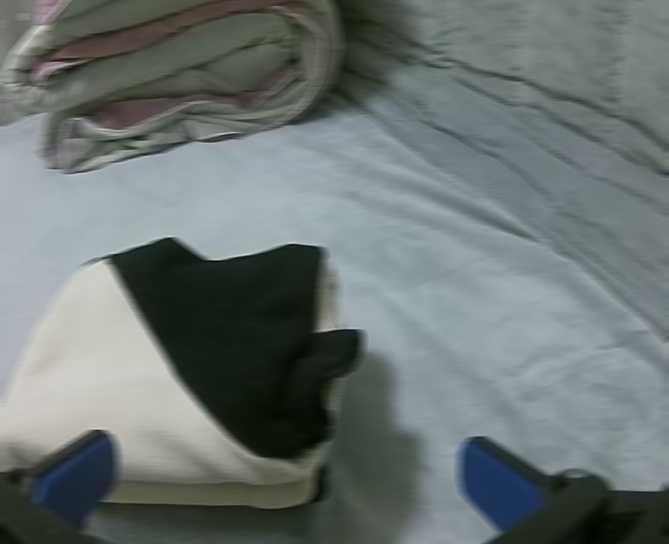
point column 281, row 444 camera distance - 19.4 cm
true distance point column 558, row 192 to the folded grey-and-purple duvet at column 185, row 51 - 56.0 cm
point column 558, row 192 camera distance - 45.3 cm
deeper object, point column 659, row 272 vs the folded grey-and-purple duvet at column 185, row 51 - the folded grey-and-purple duvet at column 185, row 51
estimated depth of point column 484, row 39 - 56.4 cm
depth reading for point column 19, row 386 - 25.7 cm
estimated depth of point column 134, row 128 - 73.6 cm
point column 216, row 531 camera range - 23.6 cm
